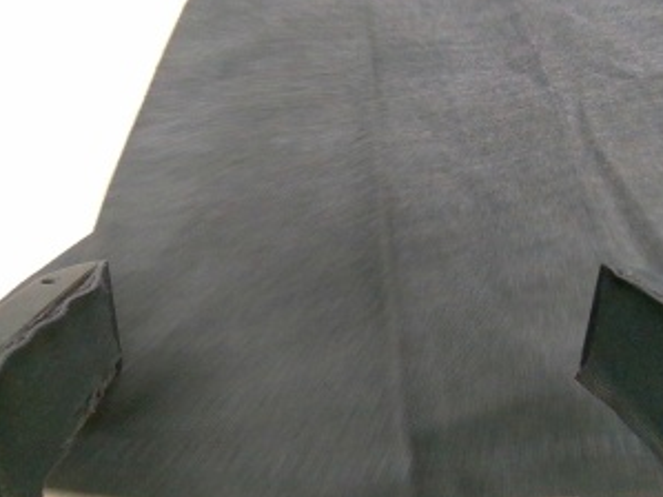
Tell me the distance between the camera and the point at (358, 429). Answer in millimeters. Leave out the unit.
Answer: 138
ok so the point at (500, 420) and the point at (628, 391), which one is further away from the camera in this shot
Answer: point at (500, 420)
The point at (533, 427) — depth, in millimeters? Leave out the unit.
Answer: 143
